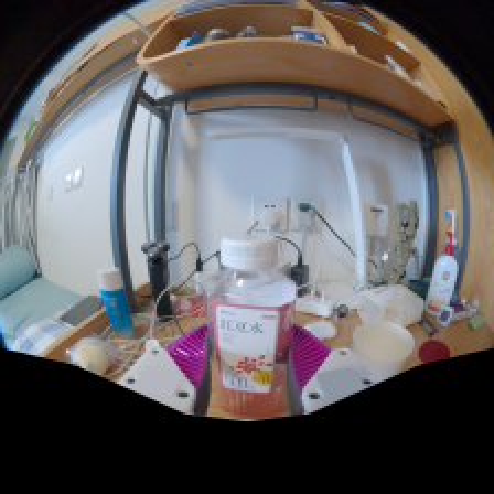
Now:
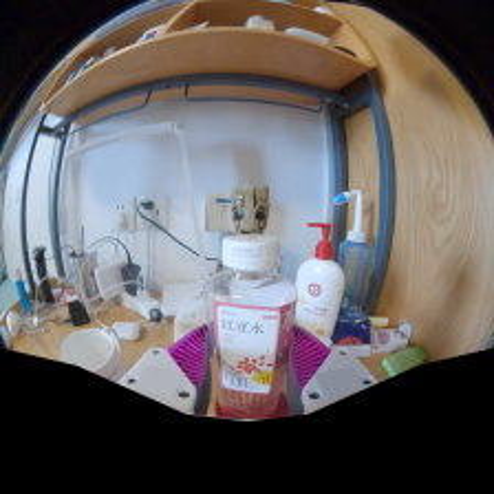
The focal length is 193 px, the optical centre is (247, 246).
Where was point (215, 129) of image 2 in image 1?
[354, 144]
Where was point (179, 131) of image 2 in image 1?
[345, 143]
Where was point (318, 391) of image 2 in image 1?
on the gripper
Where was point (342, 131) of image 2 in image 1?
[431, 158]
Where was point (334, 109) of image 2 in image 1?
[425, 139]
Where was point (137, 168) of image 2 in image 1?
[288, 169]
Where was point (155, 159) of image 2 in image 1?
[306, 163]
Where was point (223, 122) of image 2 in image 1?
[359, 139]
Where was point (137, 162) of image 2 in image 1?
[287, 162]
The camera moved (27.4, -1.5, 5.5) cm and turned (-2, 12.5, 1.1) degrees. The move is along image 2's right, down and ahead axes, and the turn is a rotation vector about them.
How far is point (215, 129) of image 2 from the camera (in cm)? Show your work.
Same point in image 1: (354, 144)
Lens distortion: too large to triangulate
Estimated depth ≈ 40.5 cm
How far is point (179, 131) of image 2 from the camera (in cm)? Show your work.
Same point in image 1: (345, 143)
Lens distortion: too large to triangulate
Estimated depth ≈ 32.4 cm
